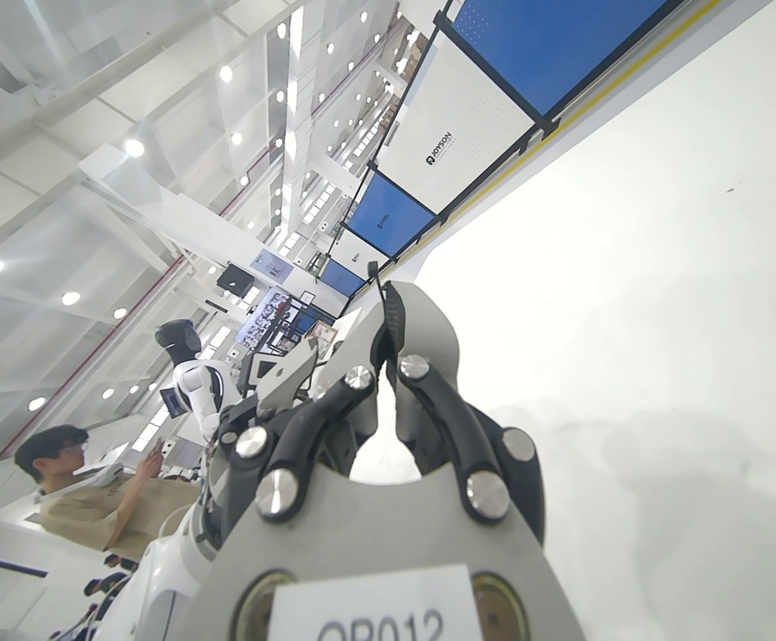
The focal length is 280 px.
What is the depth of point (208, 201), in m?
4.759
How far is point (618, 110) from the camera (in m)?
1.429
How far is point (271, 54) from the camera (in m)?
4.093
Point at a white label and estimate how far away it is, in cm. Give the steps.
Pixel: (416, 604)
Endpoints: (273, 603), (474, 603)
Size in the image = 474 − 273 = 201 px
True size ≈ 3.3 cm
Depth = focal length × true size / size in the image = 280 × 3.3 / 201 = 4.6 cm
